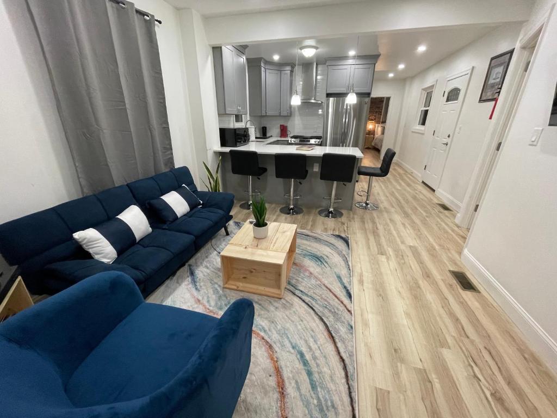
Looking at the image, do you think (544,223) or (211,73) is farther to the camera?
(211,73)

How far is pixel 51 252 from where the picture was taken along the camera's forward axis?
152 centimetres

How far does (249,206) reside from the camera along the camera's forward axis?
373 centimetres

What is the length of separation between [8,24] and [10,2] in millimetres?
137

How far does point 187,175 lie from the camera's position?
293 cm

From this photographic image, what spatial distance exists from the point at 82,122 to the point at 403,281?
10.3 feet

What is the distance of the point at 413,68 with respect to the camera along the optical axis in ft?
18.5

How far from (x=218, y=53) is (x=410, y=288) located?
12.8 feet

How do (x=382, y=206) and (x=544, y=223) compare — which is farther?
(x=382, y=206)

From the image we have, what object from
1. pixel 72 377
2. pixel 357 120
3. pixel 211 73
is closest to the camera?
pixel 72 377

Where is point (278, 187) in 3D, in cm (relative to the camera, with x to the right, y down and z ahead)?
(0, -37, 383)

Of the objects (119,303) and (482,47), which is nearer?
(119,303)

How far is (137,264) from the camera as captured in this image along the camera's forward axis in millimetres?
1637

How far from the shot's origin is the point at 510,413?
1184 millimetres

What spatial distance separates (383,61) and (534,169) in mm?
4592

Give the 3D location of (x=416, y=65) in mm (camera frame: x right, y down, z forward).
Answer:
(3241, -3368, 5262)

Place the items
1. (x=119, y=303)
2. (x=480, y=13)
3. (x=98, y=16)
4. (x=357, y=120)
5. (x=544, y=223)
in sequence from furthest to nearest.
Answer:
(x=357, y=120), (x=480, y=13), (x=98, y=16), (x=544, y=223), (x=119, y=303)

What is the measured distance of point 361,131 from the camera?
5.05 meters

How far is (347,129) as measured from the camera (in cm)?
512

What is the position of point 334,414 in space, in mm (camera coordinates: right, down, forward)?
(293, 1070, 1171)

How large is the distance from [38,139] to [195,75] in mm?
2043

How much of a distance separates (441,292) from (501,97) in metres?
2.40

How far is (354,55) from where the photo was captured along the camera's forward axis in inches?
187
